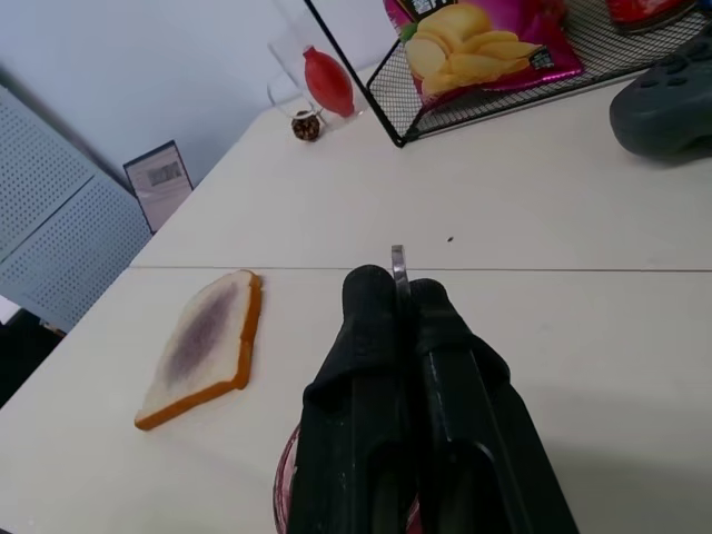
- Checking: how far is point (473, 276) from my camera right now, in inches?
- 10.2 inches
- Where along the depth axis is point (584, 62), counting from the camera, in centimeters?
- 33.3 centimeters
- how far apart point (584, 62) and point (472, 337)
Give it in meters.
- 0.350 meters
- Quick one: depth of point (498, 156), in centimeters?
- 32.2 centimeters
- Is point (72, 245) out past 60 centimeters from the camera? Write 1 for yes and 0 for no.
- 1
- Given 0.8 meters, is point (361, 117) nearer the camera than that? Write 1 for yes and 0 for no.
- 1
